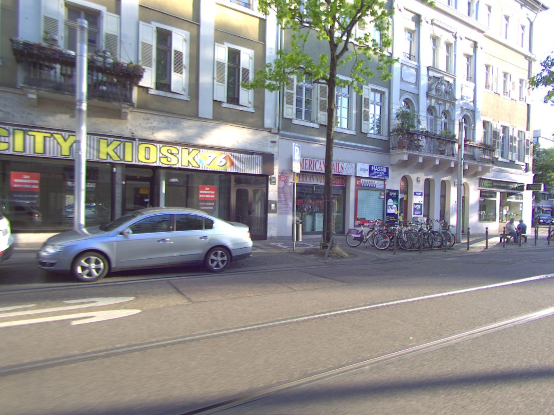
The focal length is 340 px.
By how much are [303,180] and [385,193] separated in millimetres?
5280

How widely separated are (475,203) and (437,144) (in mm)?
6035

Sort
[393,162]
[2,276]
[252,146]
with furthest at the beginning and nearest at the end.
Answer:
[393,162] > [252,146] > [2,276]

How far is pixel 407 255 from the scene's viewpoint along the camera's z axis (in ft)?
38.1

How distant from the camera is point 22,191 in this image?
10377 mm

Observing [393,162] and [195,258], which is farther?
[393,162]

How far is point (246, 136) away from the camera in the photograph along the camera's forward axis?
46.1 ft

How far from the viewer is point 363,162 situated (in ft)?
57.4

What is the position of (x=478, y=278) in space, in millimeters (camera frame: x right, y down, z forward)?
(4462, 1518, 7458)

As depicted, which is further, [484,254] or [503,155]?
[503,155]

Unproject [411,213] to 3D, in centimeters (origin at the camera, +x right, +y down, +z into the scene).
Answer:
(772, 37, 1950)

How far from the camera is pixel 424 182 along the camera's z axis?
2105 centimetres

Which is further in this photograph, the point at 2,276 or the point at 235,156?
the point at 235,156

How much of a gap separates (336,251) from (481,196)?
17404mm

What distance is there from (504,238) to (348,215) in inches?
339

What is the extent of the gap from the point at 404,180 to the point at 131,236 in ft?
53.9

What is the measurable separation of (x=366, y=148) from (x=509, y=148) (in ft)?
48.4

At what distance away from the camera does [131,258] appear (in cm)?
740

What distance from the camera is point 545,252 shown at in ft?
43.1

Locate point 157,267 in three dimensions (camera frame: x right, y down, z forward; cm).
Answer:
(-290, 139, 830)

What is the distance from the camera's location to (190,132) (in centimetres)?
1287

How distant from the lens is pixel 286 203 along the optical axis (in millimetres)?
15342

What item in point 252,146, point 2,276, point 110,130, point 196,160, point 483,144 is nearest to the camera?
point 2,276
